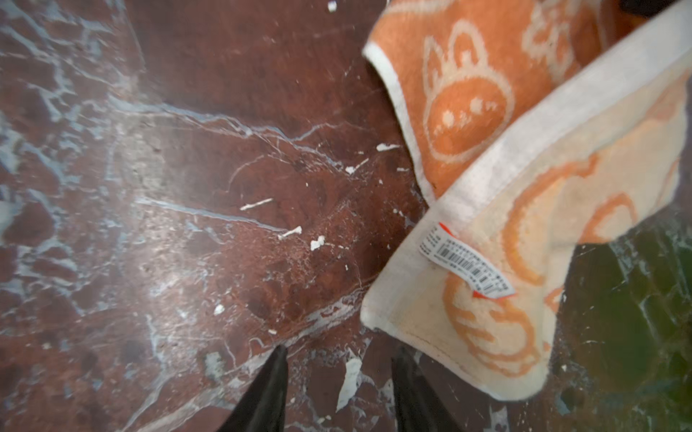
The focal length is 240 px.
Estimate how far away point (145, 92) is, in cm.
10.8
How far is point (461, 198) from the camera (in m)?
0.098
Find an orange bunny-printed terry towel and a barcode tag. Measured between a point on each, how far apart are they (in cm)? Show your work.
Orange bunny-printed terry towel: pixel (537, 183), depth ~ 9.3 cm
Barcode tag: pixel (465, 263), depth ~ 10.7 cm
Offset in the image plane ~ 3.7 cm
Depth offset = 10.7 - 9.3 = 1.4 cm
Total distance = sqrt(offset in the image plane**2 + depth offset**2) = sqrt(3.7**2 + 1.4**2) = 4.0 cm
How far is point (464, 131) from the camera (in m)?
0.130
